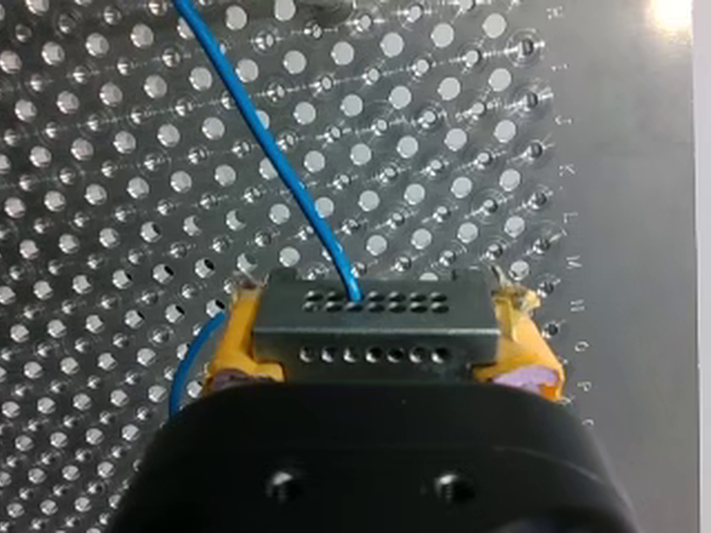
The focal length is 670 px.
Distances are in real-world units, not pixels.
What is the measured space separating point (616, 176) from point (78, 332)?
0.280 metres

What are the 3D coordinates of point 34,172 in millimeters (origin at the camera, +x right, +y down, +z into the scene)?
(-156, -46, 335)

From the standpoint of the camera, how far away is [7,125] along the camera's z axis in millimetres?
329

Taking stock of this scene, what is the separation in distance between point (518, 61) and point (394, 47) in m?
0.054

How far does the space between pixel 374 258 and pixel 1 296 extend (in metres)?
0.198

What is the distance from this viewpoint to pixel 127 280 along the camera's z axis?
346mm

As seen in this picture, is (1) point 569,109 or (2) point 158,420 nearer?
(1) point 569,109

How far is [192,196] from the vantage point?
0.328 meters

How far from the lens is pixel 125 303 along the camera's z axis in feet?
1.149

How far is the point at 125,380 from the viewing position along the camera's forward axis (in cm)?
36.4

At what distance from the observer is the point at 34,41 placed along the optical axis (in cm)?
31.5

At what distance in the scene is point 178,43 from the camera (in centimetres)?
30.7

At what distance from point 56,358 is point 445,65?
0.253 meters

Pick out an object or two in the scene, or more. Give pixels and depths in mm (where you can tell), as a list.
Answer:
- unperforated margin strip (625, 223): 304 mm
- grey connector (372, 323)
- perforated table (41, 167): 334 mm

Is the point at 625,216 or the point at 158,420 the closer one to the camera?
the point at 625,216

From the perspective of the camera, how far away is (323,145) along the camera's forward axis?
0.312m

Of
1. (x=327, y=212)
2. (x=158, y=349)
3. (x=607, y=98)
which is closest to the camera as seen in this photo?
(x=607, y=98)

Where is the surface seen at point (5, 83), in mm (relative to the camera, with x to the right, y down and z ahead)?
(-164, -86, 323)
